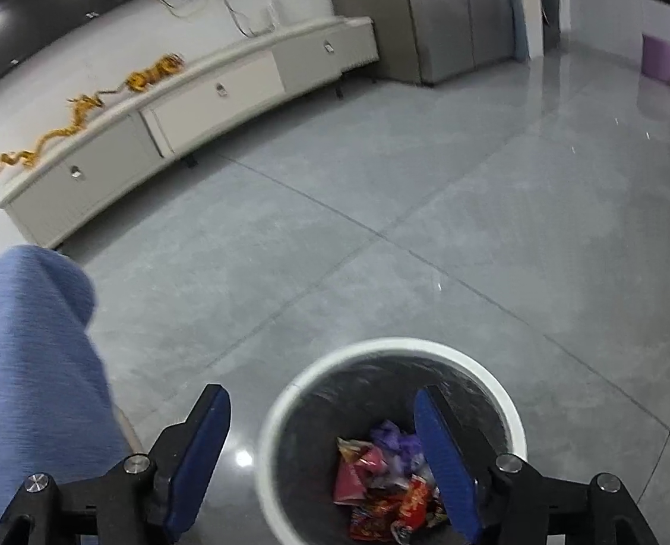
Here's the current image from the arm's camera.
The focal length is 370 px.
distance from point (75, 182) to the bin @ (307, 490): 1.297 meters
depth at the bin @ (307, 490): 0.351 meters
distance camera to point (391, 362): 0.384 meters
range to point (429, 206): 0.958 meters
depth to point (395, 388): 0.413 meters
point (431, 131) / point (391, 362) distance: 1.139 meters
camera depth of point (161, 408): 0.673 meters
